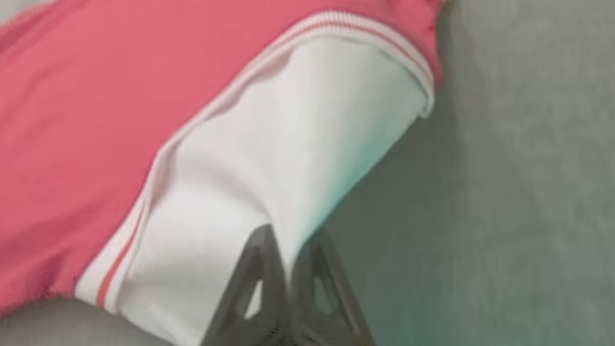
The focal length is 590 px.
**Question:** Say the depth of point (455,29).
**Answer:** 0.223 meters

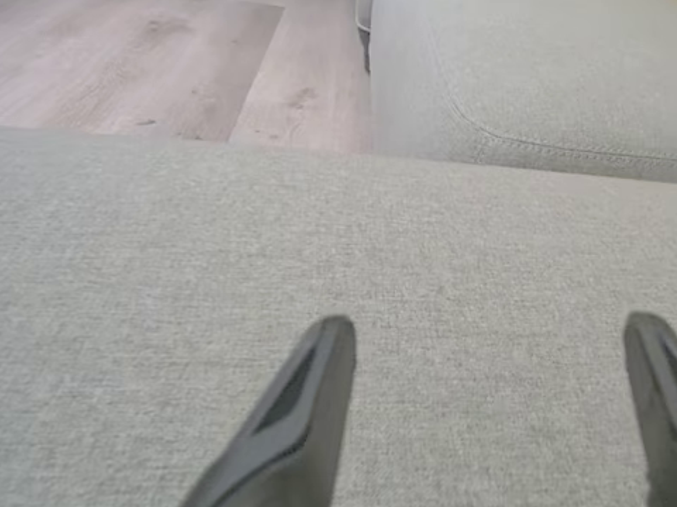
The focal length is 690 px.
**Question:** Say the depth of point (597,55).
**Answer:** 0.673 meters

